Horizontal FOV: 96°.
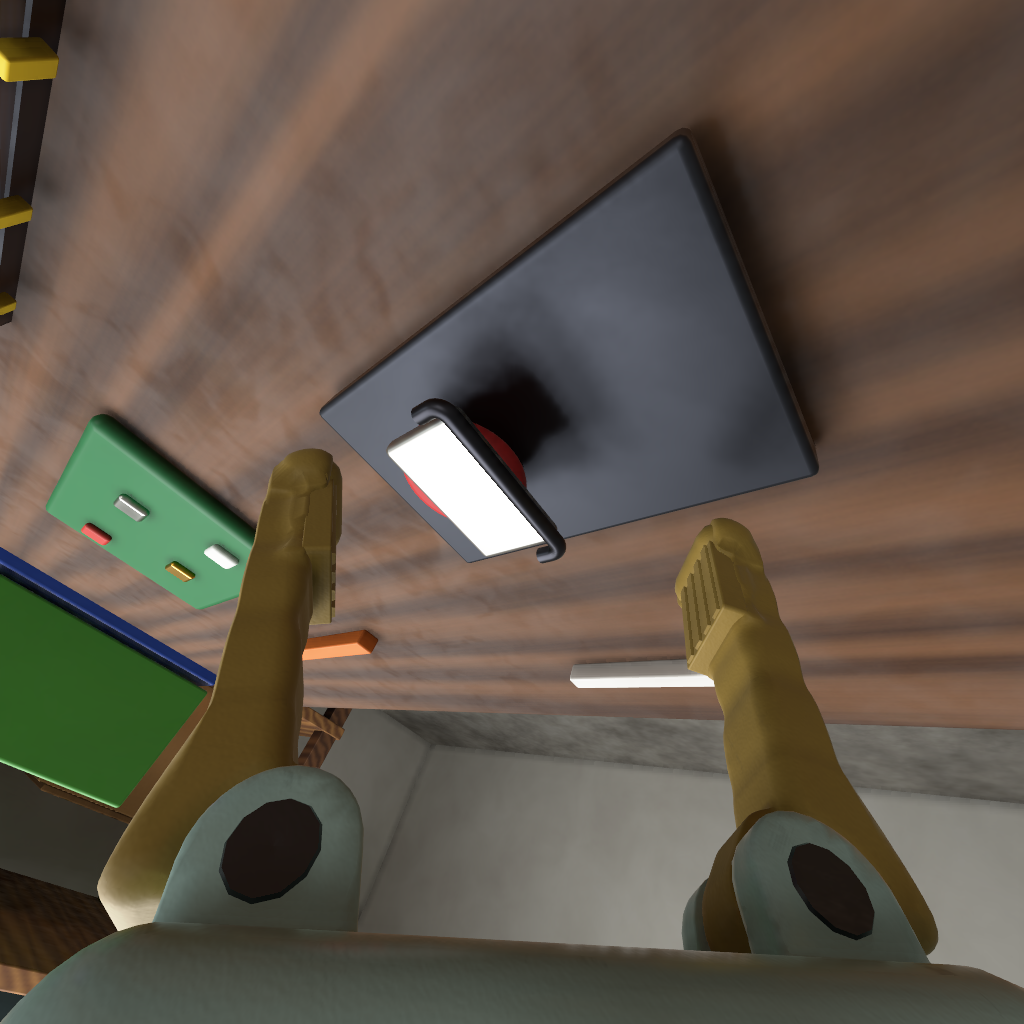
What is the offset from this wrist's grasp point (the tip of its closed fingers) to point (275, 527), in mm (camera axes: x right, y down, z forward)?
(-53, -1, -38)

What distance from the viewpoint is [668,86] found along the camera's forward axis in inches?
4.34

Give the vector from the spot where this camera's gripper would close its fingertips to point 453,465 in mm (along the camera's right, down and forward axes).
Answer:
(-22, -20, 17)

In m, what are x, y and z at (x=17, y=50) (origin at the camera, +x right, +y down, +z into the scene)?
(-0.141, -0.131, 0.131)

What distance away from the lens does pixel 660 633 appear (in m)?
0.272

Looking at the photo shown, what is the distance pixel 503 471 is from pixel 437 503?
3.5 cm

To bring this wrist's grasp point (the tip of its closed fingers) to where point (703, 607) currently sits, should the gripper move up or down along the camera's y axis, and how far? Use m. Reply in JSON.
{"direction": "down", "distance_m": 0.019}

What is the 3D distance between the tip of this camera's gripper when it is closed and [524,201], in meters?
0.097

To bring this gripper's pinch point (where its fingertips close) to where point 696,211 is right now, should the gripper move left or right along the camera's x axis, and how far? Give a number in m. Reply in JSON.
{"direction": "right", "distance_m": 0.043}

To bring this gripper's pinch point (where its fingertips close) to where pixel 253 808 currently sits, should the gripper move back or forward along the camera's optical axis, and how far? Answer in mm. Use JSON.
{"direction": "back", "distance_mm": 86}

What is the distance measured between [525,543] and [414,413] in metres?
0.062

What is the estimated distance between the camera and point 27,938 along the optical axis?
1.286 metres

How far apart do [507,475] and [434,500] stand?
0.116 feet

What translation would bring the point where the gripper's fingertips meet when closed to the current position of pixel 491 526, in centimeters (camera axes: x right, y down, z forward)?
(-1.0, 0.1, 3.3)

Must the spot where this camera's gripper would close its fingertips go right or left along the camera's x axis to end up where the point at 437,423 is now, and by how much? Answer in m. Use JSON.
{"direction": "left", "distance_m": 0.026}

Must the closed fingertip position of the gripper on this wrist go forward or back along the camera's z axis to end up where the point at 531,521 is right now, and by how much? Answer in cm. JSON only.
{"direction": "forward", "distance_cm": 2.0}

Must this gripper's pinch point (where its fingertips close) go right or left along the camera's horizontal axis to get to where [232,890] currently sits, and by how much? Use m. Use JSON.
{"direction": "left", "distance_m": 0.029}

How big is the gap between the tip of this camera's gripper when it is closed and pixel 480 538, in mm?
44

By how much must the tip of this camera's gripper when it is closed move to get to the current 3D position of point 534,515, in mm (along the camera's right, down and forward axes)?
(5, -3, 19)

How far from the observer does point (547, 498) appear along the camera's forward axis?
0.652 feet
